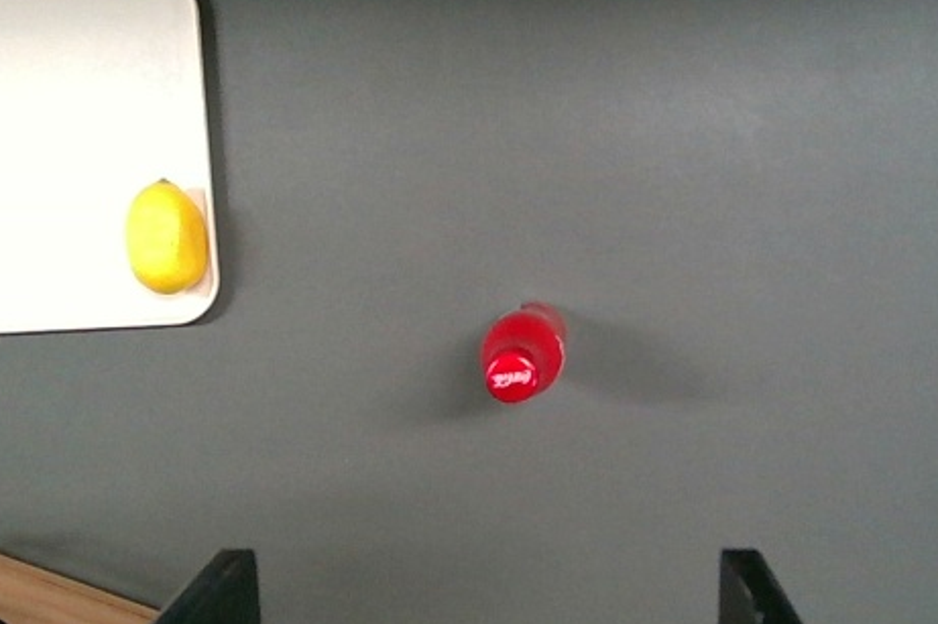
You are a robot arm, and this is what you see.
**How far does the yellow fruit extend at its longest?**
8.2 cm

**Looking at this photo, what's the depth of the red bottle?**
43.4 cm

